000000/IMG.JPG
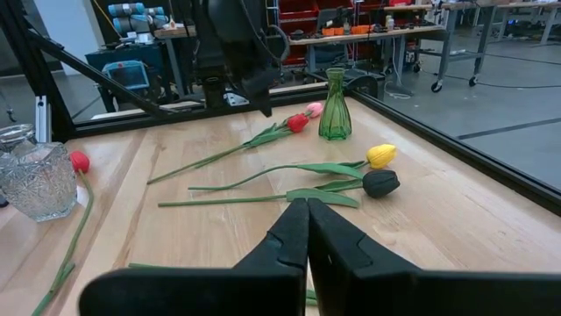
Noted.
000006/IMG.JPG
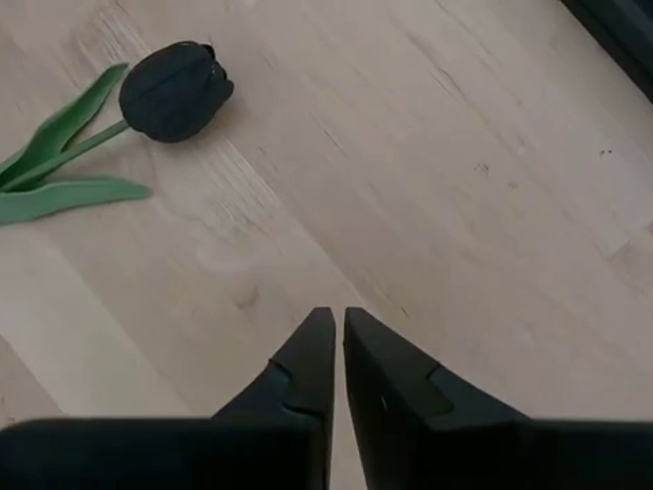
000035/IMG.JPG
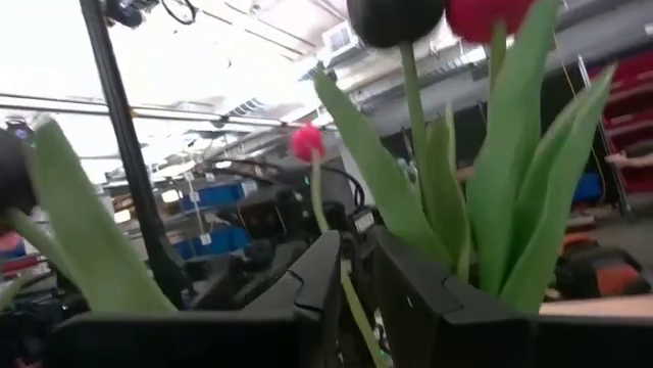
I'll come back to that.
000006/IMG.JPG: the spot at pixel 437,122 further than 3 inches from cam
Yes.
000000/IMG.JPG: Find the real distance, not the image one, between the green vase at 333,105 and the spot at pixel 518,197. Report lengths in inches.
11.9
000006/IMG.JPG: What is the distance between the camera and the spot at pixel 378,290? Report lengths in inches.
7.8
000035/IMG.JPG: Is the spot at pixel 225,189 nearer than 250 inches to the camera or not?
Yes.
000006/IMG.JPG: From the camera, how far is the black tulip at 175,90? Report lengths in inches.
6.6
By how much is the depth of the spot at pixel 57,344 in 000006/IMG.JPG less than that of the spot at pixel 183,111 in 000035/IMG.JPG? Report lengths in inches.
166.1
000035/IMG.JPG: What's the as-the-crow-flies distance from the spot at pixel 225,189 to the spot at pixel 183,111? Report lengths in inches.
52.6
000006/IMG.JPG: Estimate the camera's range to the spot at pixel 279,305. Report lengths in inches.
7.7
